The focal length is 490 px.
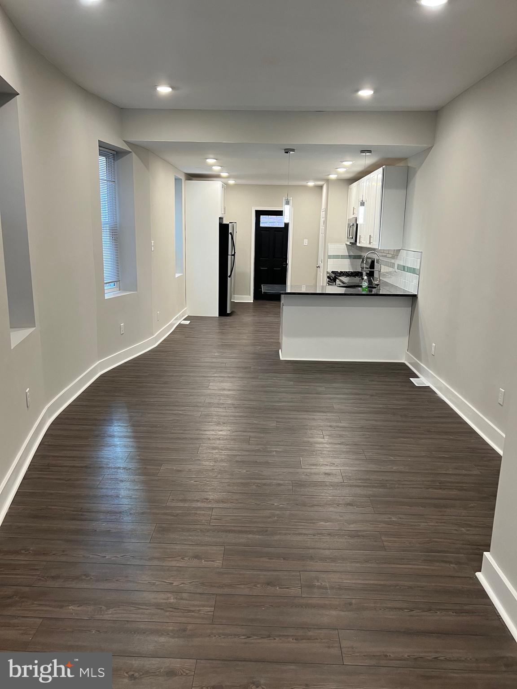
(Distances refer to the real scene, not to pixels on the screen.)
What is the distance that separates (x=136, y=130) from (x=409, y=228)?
10.8 feet

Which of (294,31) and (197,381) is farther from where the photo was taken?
(197,381)

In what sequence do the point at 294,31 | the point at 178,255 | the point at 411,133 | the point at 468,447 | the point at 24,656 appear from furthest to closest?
the point at 178,255
the point at 411,133
the point at 468,447
the point at 294,31
the point at 24,656

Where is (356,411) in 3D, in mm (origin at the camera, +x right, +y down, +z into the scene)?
(856, 586, 4262)

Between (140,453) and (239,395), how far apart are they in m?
1.43

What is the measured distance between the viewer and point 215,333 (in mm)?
7430

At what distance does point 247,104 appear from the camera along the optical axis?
4832 mm

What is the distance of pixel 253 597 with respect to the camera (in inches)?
80.8

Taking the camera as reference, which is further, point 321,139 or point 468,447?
point 321,139

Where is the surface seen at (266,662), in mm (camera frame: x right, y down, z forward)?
(30, 1137, 1745)

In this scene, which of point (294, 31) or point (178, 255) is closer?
point (294, 31)

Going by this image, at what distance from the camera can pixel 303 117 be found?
5113 millimetres

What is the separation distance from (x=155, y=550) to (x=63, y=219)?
292 cm

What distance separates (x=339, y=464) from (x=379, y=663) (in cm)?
155

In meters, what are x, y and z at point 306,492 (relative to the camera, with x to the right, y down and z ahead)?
(0.29, 0.88, 2.91)

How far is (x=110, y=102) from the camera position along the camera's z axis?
4.94 m

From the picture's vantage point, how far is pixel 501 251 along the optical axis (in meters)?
3.59

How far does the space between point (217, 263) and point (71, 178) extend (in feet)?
15.0

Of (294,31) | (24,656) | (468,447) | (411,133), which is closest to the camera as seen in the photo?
(24,656)

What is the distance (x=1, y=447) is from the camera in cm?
268

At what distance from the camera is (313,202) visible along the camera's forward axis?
10.3 m

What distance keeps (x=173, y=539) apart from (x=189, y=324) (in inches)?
230

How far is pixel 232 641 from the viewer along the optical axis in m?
1.83
